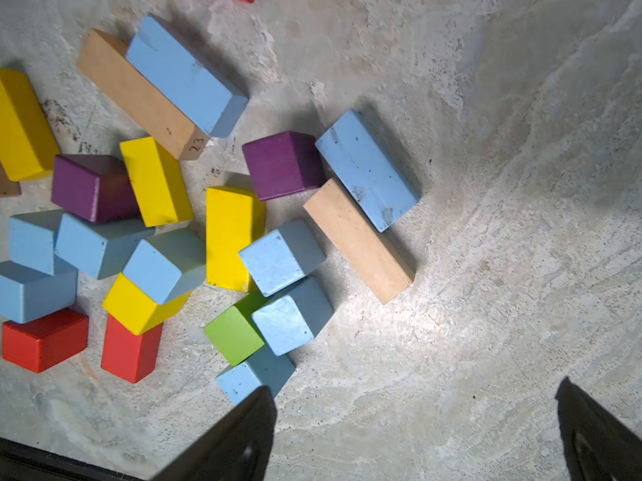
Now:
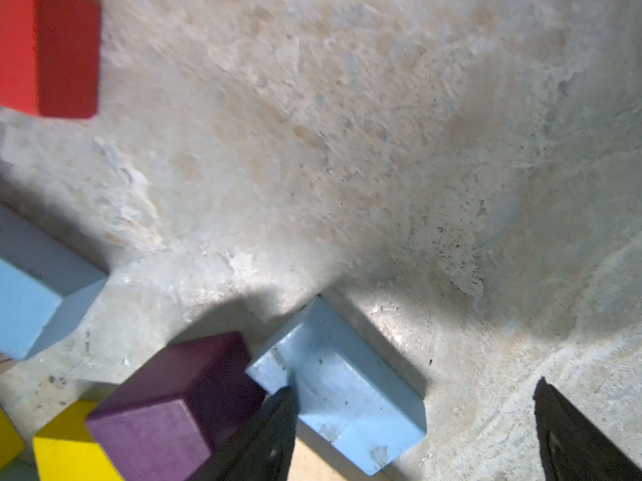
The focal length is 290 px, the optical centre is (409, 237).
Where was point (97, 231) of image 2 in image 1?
[246, 72]
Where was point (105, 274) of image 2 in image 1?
[247, 98]
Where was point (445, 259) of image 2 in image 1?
[437, 82]
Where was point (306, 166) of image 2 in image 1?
[355, 23]
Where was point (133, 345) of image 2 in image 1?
hidden
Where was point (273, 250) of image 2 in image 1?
[335, 80]
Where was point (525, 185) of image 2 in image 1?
[486, 27]
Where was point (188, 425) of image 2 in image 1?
[290, 152]
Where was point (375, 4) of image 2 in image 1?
out of view
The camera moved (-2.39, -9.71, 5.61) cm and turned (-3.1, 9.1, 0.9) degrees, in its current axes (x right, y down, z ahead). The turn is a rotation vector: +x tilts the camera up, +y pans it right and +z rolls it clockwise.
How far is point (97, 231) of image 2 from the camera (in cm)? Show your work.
In image 1: (246, 72)
Lens distortion: small, but non-square pixels can throw off triangulation
Estimated depth: about 9.3 cm
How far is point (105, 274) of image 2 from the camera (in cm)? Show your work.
In image 1: (247, 98)
Lens distortion: small, but non-square pixels can throw off triangulation
Estimated depth: about 9.6 cm
